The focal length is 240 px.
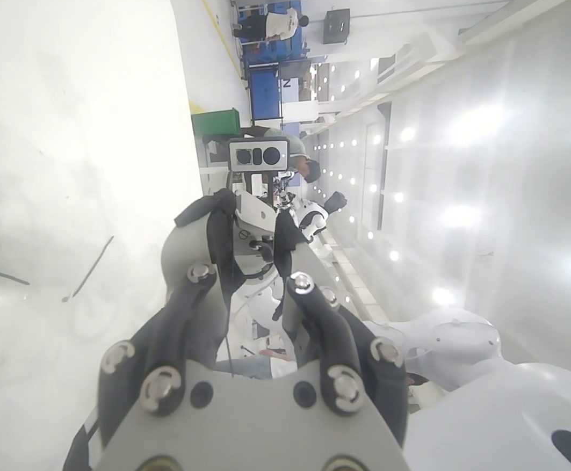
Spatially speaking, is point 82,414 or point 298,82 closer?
point 82,414

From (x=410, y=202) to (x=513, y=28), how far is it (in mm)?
2682

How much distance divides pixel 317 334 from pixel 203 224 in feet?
0.222

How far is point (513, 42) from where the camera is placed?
3.315m

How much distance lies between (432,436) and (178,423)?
0.365 meters

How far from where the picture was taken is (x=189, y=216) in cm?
11.0

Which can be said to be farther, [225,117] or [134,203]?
[225,117]

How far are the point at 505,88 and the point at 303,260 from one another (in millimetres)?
4852

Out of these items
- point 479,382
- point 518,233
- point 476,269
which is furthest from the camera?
point 476,269

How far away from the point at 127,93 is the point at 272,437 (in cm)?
44.7

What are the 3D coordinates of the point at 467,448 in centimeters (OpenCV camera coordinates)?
(18.5, 22.0, 28.5)

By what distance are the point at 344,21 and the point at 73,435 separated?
5187 millimetres

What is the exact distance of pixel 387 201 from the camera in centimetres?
557.4

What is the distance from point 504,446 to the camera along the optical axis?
0.276 metres

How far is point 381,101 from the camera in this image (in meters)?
5.411

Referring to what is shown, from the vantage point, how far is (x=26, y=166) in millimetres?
185

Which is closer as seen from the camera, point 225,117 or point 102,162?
point 102,162

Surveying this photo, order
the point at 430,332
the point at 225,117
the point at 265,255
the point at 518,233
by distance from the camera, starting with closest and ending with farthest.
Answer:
the point at 265,255, the point at 430,332, the point at 225,117, the point at 518,233

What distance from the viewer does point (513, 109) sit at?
3401mm

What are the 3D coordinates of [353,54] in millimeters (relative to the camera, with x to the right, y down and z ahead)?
(1173, -3263, 4292)

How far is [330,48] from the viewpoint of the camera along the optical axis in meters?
4.165

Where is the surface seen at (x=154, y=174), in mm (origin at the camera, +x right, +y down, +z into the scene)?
(-238, -110, 401)

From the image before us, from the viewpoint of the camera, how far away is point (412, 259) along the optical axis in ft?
16.755
